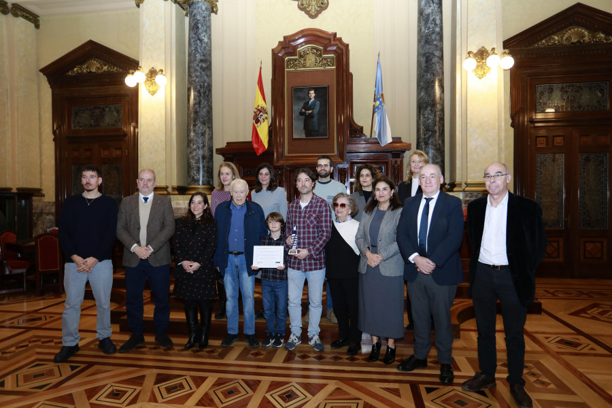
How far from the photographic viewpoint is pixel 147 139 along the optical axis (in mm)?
7199

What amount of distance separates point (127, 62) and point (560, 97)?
8.64 metres

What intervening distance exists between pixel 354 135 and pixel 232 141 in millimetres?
2394

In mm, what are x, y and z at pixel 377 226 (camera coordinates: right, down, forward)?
(613, 191, 3350)

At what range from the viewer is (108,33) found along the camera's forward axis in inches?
332

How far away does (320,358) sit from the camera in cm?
354

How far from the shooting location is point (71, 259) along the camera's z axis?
11.6ft

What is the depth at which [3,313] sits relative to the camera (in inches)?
207

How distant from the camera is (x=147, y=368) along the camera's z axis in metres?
3.39

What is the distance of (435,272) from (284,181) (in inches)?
180

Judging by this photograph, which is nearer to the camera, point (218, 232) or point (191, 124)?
point (218, 232)

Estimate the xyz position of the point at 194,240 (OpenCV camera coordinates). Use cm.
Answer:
(-105, 34, 368)

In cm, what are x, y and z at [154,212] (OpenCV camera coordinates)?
(-147, 8, 378)

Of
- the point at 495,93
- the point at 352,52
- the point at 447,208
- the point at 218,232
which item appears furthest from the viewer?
the point at 352,52

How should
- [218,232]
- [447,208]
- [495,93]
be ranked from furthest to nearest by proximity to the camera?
[495,93] → [218,232] → [447,208]

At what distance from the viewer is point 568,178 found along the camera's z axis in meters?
7.16

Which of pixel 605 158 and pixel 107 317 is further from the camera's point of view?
pixel 605 158

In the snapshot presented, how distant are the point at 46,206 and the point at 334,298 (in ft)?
26.1

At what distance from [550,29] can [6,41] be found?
35.8 ft

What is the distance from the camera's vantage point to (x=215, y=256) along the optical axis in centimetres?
376

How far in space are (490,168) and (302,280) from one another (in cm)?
191

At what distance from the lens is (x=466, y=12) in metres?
6.45

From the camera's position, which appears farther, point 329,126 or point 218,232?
point 329,126
